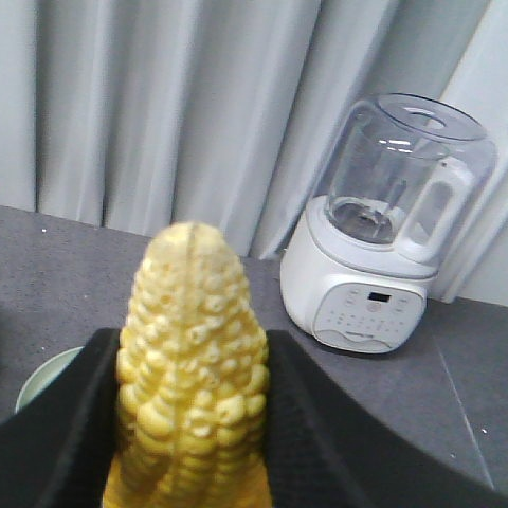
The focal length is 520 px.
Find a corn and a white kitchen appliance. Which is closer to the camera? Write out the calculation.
Corn: pixel (193, 351), depth ≈ 9.8 cm
White kitchen appliance: pixel (410, 164), depth ≈ 69.6 cm
Depths: 9.8 < 69.6
Closer: corn
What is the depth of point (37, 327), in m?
0.751
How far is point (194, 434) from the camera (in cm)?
9.6
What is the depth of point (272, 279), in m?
0.928
